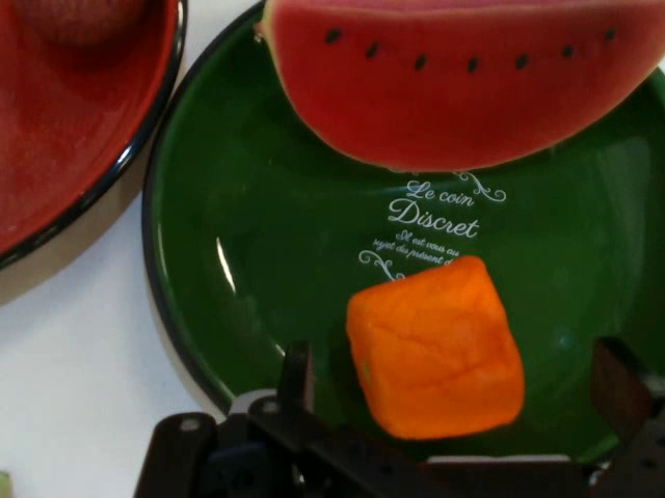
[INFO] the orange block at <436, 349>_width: 5.7 cm
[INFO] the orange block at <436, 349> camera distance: 21.5 cm
